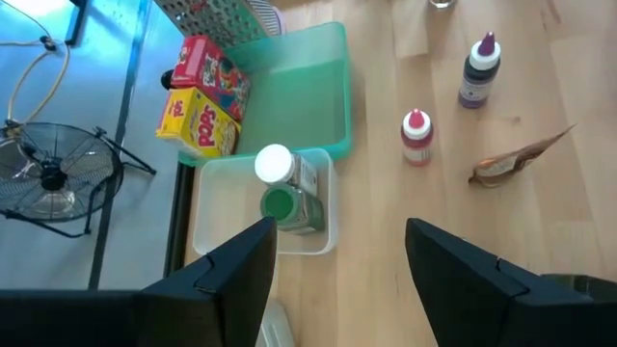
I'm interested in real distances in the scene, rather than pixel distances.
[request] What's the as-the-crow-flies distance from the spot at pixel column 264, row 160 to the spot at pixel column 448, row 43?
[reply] 311 millimetres
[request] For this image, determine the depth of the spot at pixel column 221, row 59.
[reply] 459 millimetres
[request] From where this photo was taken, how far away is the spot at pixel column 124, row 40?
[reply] 2164 millimetres
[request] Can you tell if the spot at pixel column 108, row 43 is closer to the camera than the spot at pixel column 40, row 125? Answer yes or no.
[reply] no
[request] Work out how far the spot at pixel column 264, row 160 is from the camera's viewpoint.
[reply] 352 millimetres
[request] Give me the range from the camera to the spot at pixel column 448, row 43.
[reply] 437 millimetres
